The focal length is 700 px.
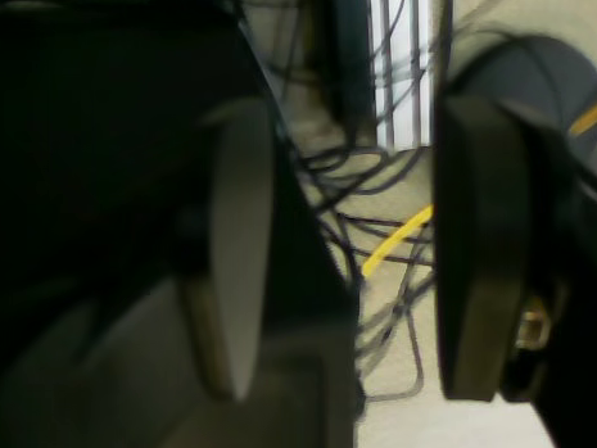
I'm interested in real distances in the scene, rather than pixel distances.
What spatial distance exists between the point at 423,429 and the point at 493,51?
453 millimetres

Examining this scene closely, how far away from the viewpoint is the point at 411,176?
2.251 ft

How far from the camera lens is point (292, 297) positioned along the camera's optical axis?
0.276 metres

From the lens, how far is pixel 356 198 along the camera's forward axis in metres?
0.692

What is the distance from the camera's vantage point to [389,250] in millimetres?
712

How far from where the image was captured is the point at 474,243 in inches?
3.37

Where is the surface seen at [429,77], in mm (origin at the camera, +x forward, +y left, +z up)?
(658, -127, 141)

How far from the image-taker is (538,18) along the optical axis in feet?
2.120

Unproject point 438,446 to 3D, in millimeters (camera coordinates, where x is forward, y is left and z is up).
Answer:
(861, -174, -273)

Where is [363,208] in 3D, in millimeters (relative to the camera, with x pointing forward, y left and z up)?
(696, -67, 16)

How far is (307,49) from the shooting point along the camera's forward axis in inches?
25.07

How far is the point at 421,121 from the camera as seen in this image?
0.676 metres

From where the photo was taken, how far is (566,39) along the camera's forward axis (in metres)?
0.659
